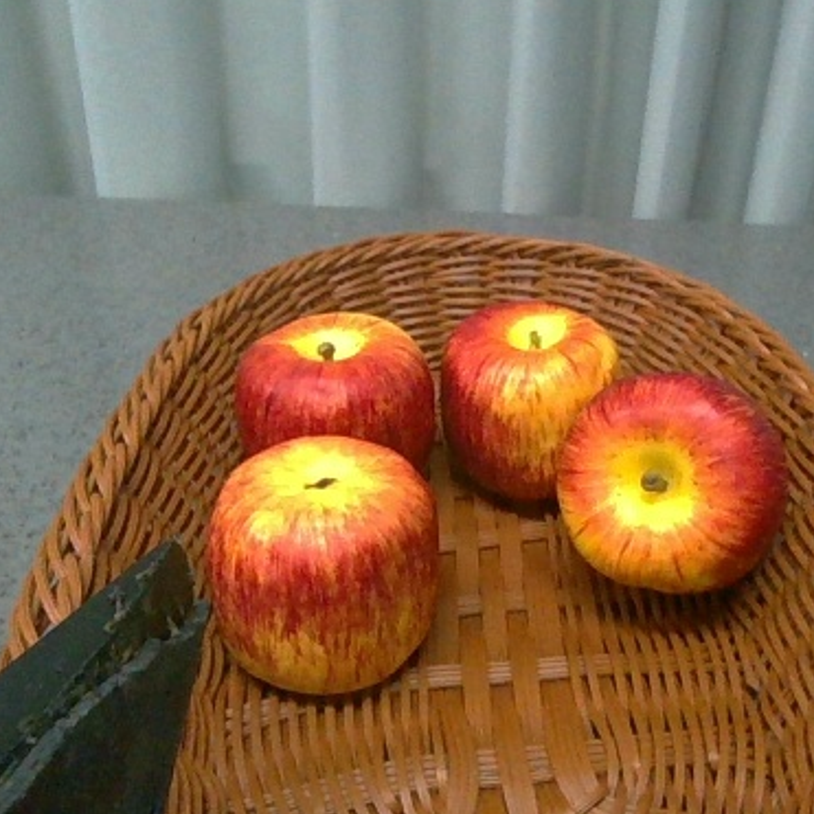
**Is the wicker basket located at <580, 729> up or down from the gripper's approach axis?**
down

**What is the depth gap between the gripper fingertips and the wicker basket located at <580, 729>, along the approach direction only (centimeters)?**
around 8.9 centimeters

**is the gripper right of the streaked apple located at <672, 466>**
no

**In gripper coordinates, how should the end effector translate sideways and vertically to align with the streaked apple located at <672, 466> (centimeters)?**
right: 5.3 centimeters / down: 8.5 centimeters

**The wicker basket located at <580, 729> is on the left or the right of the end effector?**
right

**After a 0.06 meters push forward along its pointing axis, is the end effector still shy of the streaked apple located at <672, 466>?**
yes

